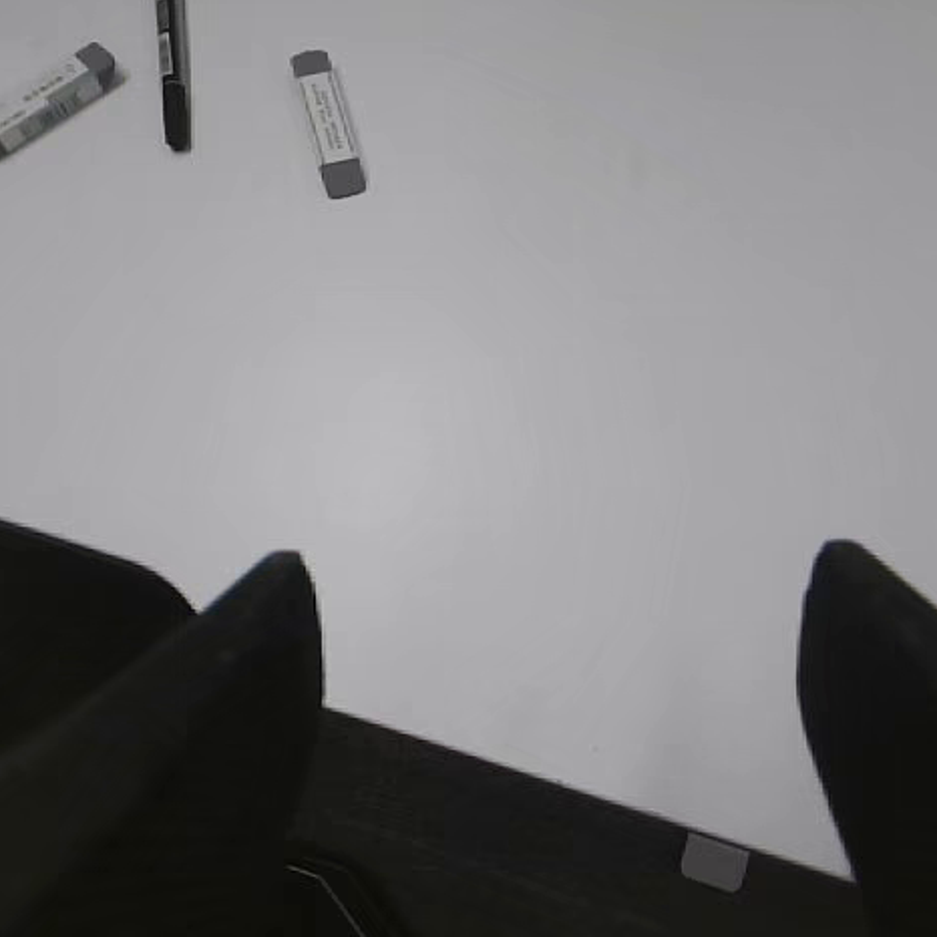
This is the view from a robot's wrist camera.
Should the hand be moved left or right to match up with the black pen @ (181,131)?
Left.
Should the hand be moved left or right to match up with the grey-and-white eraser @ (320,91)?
Left.
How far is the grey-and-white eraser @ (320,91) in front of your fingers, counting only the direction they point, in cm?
31.0 cm.
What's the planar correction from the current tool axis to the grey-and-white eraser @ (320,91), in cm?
Left 9.1 cm; up 2.9 cm.
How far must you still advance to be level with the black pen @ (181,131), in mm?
301 mm.
